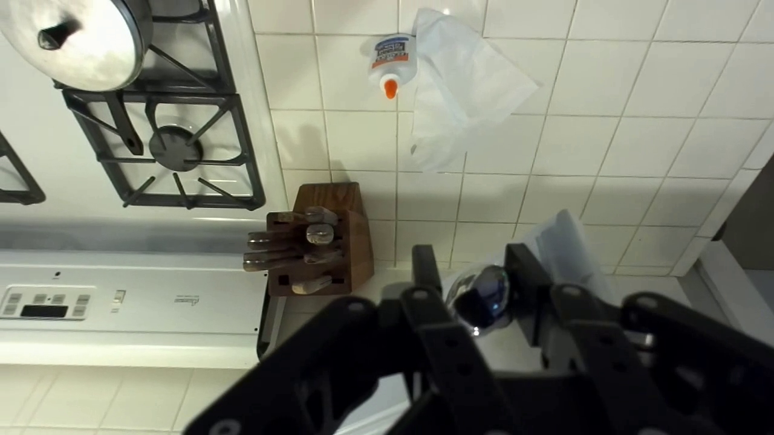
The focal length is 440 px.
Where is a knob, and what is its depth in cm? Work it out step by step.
Pixel: (52, 37)
Edge pixels: (38, 43), (74, 31)
Size in the image = sqrt((74 - 38)^2 + (43 - 31)^2) = 38 px
Actual size: about 4.0 cm
Distance from the camera = focal length * actual size / size in the image = 440 * 4.0 / 38 = 46.3 cm
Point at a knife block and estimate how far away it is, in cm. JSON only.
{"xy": [334, 195], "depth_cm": 74.1}
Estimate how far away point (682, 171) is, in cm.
74.2
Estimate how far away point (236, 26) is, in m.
0.59
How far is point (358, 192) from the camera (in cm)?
77.1
